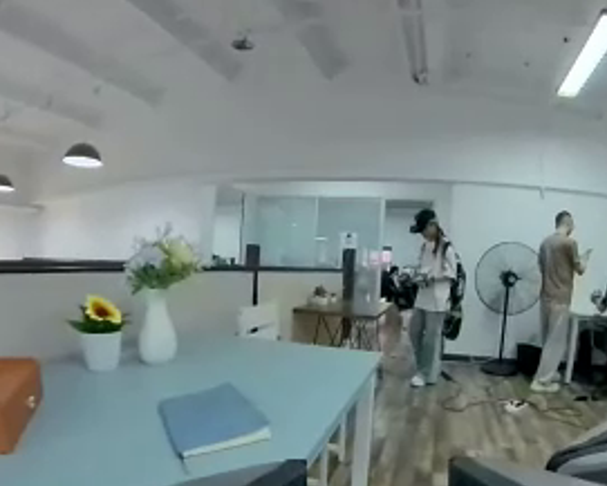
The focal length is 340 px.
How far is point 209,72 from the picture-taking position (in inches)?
179.75

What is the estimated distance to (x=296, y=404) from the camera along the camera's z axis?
2.104 feet

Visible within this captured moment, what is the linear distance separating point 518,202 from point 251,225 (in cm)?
362.9

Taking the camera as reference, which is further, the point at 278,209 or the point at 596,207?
the point at 278,209

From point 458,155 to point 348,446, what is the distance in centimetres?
340.4

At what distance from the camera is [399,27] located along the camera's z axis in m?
3.159

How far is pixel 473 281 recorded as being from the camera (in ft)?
11.358

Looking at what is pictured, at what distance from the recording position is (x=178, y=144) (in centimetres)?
512.3

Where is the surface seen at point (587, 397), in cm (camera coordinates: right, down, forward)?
(247.1, 132.3, 210.5)

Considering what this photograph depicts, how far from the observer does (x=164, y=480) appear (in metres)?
0.370

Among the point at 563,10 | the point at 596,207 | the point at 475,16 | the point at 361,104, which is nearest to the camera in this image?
the point at 563,10

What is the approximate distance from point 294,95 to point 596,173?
3.977 metres

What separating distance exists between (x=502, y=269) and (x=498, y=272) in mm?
56

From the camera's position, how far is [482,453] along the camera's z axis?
152.5cm

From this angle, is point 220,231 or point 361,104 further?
point 220,231

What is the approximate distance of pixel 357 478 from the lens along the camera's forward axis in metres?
1.019

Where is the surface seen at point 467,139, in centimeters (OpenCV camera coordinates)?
(188.8, -128.9, 370.1)

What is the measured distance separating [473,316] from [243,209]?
348.6 centimetres

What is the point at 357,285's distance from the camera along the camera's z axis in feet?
13.716

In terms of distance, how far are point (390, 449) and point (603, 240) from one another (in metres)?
3.479

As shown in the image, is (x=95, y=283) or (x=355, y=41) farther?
(x=355, y=41)

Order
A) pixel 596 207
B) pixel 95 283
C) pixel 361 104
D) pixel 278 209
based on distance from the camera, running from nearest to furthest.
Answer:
pixel 95 283 → pixel 596 207 → pixel 361 104 → pixel 278 209

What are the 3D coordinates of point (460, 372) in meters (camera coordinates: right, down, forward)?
(1.621, 1.357, 3.107)
